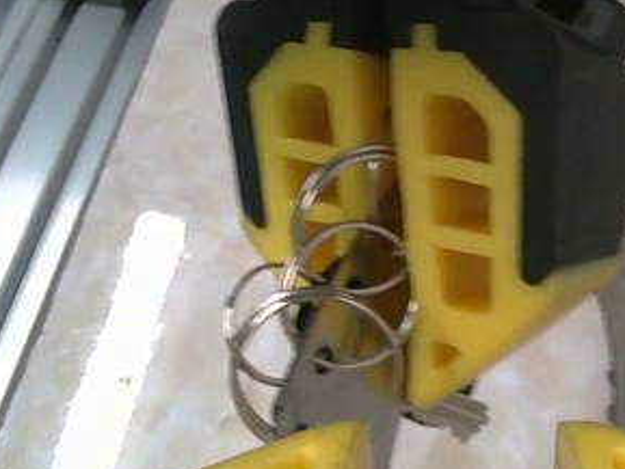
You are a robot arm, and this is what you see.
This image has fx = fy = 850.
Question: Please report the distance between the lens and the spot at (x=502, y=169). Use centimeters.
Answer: 11.5cm

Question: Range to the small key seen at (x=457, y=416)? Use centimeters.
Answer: 15.3cm

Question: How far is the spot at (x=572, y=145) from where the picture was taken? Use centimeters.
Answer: 11.3cm

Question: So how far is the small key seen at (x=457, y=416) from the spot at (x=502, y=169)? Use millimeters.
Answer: 56mm

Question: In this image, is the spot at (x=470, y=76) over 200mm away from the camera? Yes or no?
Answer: no

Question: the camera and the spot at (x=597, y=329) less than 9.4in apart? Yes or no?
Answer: no

